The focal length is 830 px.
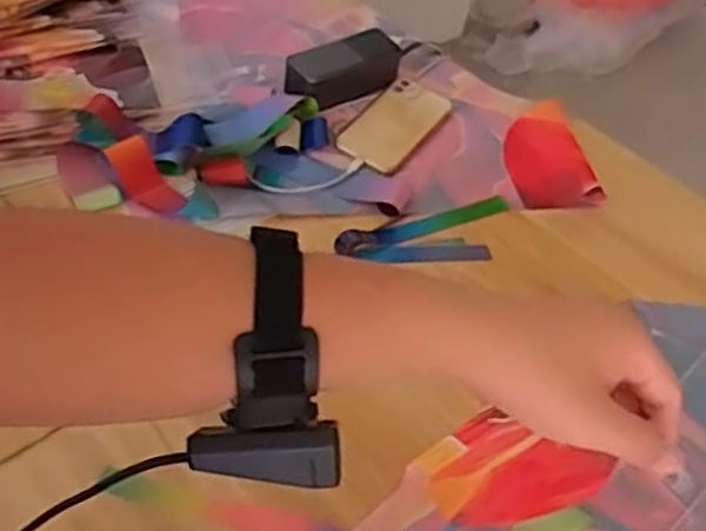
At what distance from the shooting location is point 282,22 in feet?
3.375

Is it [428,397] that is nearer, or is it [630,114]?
[428,397]

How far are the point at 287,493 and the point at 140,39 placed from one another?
537 millimetres

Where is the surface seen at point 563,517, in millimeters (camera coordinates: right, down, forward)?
(159, 190, 628)

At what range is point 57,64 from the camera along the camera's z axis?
2.821 ft

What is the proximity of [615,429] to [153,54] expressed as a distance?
69.3 cm

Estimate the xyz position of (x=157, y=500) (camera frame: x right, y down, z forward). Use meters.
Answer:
(-0.142, 0.170, 0.597)

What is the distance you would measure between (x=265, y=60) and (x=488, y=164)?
0.945 ft

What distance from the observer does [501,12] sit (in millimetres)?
1951

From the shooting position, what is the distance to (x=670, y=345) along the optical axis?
0.752 m

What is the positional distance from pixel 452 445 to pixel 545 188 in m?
0.352

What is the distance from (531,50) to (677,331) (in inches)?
49.15

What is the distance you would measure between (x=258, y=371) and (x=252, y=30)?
74.1 centimetres

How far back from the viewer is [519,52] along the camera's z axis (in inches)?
73.88

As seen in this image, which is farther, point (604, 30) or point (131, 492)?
point (604, 30)

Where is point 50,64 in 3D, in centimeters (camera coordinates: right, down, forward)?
(-31.4, -20.8, 85.7)

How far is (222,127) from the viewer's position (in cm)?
85.3

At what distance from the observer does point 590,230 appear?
849mm

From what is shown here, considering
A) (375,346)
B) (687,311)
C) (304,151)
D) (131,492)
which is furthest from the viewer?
(304,151)

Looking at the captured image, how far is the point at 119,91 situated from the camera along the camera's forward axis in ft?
2.865

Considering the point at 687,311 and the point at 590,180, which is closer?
the point at 687,311

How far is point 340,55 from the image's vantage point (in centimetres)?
90.3

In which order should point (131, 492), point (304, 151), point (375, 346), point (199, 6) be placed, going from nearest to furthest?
point (375, 346)
point (131, 492)
point (304, 151)
point (199, 6)
